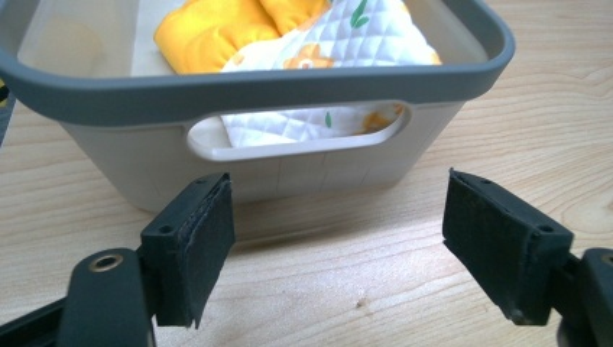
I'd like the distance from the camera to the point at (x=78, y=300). 53 mm
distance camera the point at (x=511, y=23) 343 mm
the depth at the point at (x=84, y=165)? 172 mm
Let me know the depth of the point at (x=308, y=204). 177 mm
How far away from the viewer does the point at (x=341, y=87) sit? 104 mm
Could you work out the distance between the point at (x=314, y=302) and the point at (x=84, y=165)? 144 mm
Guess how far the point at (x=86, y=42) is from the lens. 154 mm
